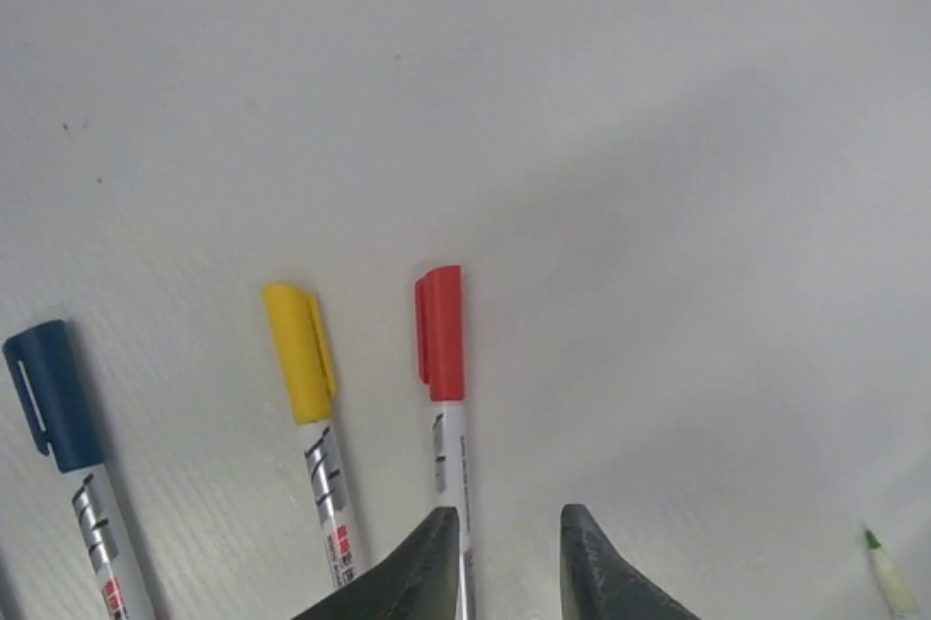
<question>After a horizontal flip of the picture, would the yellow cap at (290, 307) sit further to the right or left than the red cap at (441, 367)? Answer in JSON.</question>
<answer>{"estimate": "right"}</answer>
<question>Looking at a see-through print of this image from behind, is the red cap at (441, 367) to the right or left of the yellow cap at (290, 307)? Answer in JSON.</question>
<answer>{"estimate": "left"}</answer>
